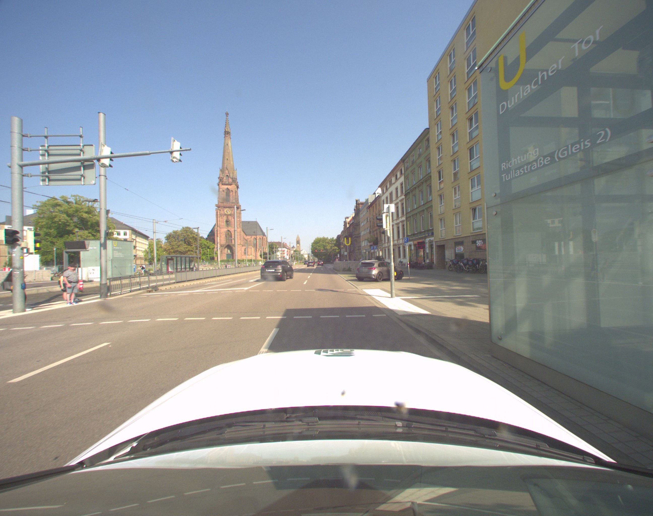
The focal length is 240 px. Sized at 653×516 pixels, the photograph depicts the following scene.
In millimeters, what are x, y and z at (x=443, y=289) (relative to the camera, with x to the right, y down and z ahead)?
(5563, 1588, 12050)

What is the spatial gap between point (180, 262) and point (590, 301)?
4368cm

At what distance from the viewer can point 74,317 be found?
24.0ft

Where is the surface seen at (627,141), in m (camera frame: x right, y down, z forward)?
(2.34, -0.89, 1.93)

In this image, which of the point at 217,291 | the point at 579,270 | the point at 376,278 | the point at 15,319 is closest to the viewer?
the point at 579,270

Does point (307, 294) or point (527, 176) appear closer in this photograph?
point (527, 176)

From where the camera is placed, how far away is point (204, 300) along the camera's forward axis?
9.41 meters

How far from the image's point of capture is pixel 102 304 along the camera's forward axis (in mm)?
10055

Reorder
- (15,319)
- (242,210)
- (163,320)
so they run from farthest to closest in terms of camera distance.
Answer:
(242,210)
(15,319)
(163,320)

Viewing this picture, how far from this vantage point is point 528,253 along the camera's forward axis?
2867mm

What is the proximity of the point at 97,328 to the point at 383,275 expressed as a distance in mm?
14406

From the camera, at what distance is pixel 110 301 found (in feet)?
35.8

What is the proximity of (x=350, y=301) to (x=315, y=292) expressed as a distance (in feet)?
10.1

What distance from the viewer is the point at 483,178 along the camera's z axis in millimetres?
3512

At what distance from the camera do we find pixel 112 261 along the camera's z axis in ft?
83.1

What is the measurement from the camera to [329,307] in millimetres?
7698

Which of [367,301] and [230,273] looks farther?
[230,273]

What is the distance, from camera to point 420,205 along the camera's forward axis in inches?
1306

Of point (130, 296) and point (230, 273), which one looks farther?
point (230, 273)

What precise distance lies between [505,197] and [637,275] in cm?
154

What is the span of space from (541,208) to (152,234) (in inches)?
1507

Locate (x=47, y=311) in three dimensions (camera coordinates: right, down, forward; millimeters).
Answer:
(-10231, 1957, 8829)

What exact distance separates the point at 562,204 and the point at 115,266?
3417 centimetres
